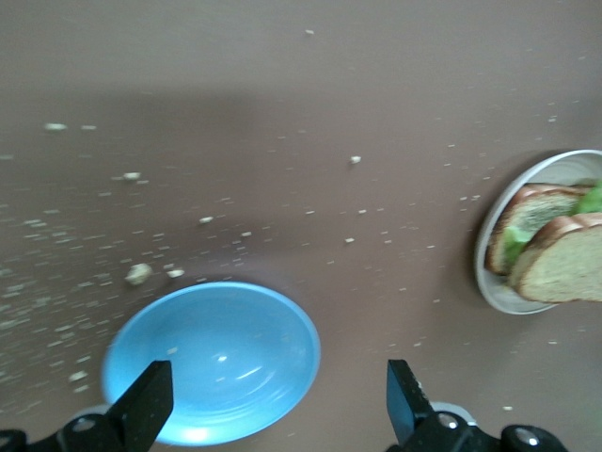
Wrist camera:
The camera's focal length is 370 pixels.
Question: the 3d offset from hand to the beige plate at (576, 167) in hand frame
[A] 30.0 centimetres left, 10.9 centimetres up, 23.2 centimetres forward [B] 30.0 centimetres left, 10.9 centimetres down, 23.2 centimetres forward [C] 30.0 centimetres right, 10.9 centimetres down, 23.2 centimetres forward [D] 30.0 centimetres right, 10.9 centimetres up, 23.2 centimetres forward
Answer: D

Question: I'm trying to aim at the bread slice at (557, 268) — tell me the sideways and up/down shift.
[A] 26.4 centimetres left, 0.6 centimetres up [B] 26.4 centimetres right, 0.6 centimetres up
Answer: B

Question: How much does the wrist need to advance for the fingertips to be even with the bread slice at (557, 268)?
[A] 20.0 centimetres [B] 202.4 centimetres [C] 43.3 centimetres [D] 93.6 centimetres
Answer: A

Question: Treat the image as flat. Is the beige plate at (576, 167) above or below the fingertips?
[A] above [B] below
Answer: A

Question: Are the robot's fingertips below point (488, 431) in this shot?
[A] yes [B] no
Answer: B

